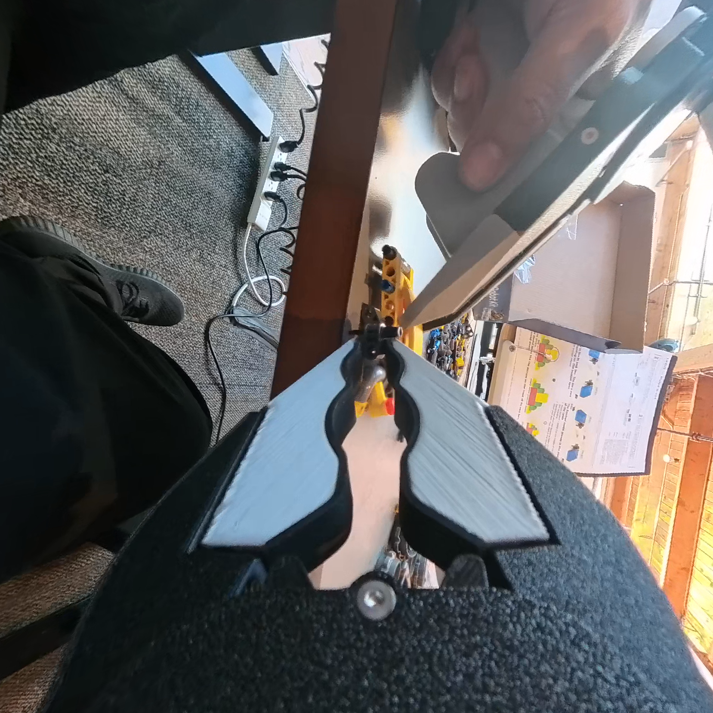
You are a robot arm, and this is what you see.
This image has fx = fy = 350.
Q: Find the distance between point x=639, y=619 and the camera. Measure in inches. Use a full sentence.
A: From the lens, point x=639, y=619 is about 1.9 inches away.
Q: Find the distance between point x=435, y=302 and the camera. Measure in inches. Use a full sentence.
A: From the lens, point x=435, y=302 is about 6.3 inches away.
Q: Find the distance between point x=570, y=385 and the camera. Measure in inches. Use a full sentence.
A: From the lens, point x=570, y=385 is about 25.9 inches away.
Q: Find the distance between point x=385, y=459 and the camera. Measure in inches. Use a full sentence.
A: From the lens, point x=385, y=459 is about 9.4 inches away.
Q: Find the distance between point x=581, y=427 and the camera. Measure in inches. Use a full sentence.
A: From the lens, point x=581, y=427 is about 26.2 inches away.
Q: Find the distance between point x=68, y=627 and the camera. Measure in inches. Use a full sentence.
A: From the lens, point x=68, y=627 is about 27.1 inches away.
